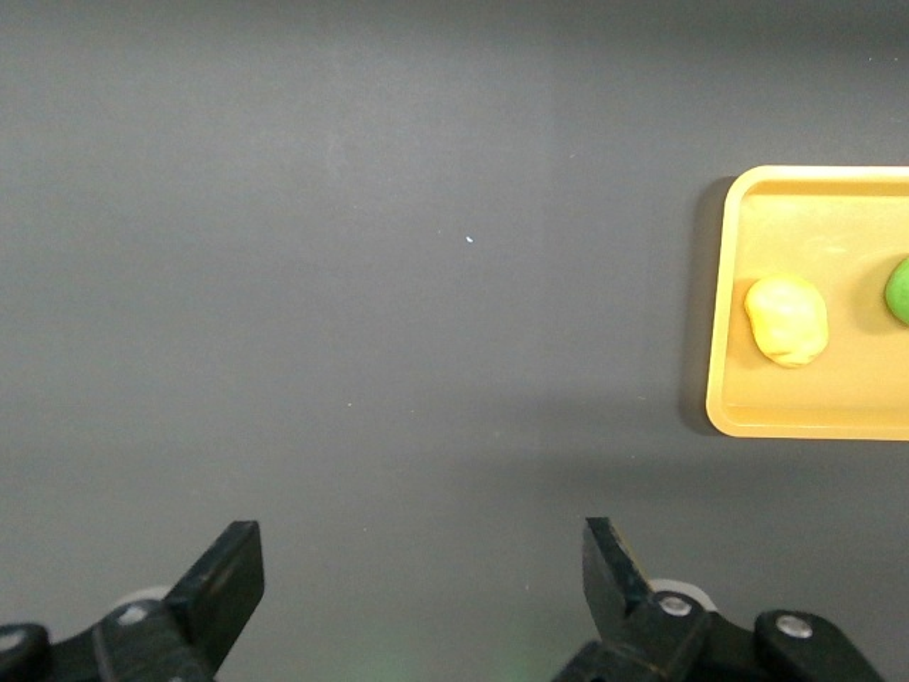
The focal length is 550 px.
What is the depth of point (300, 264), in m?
0.569
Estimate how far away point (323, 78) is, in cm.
53.7
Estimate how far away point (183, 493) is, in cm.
61.9
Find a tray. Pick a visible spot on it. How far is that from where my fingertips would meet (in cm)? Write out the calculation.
Where the fingertips would meet: pixel (424, 555), depth ≈ 16.4 cm
Tray: pixel (828, 226), depth ≈ 53.7 cm
Ahead = object depth − fingertip depth = 53.7 − 16.4 = 37.3 cm
Right of the fingertips ≈ 37.5 cm
Down from the fingertips ≈ -18.1 cm
Total distance = √(ahead² + right² + down²) = √(37.3² + 37.5² + (-18.1)²) = 55.9 cm
